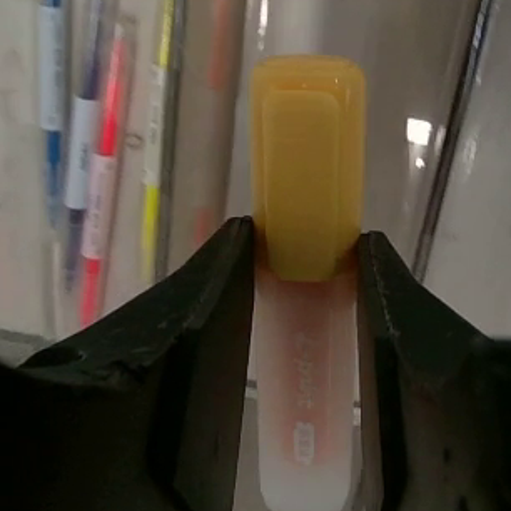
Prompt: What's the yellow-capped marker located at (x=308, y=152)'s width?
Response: 24 millimetres.

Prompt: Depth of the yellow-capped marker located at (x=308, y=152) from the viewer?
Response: 134 millimetres.

